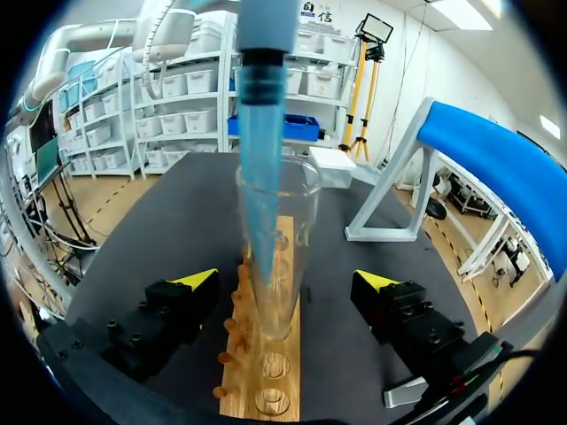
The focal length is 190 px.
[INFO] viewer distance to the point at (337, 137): 6.2 ft
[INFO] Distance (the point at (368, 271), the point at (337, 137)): 6.1 ft
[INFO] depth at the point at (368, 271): 0.9 ft
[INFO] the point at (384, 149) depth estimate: 7.3 ft
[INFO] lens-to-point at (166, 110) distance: 6.0 ft
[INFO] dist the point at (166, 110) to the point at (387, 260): 8.9 ft
